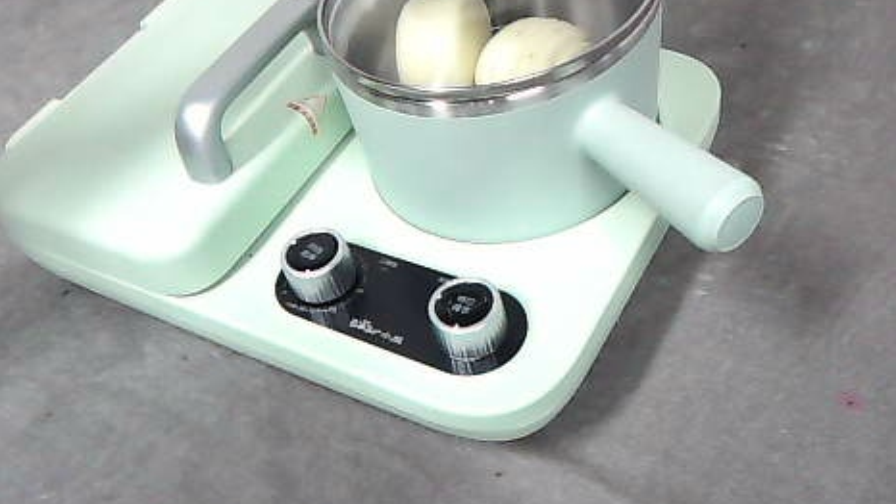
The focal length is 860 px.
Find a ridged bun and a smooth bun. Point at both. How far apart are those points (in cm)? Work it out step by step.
Ridged bun: pixel (533, 49), depth ≈ 40.2 cm
Smooth bun: pixel (441, 37), depth ≈ 42.2 cm
Offset in the image plane ≈ 4.4 cm
Depth offset = 42.2 - 40.2 = 2.0 cm
Straight-line distance = √(offset in the image plane² + depth offset²) = √(4.4² + 2.0²) = 4.8 cm
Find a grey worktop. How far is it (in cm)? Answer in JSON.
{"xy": [889, 460], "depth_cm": 37.5}
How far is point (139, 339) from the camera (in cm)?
50.6
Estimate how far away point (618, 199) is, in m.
0.42
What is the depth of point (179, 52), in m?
0.52
